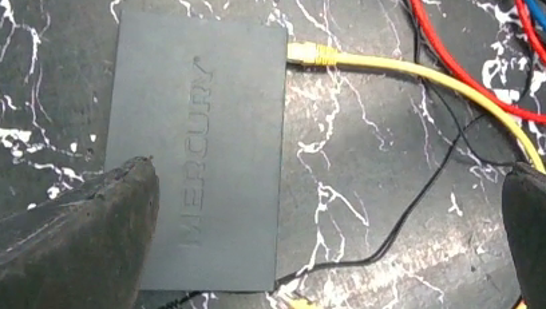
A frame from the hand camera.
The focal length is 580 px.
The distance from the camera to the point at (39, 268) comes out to 9.6 cm.
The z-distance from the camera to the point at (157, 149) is 33.8 cm.
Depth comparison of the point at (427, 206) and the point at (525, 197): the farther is the point at (427, 206).
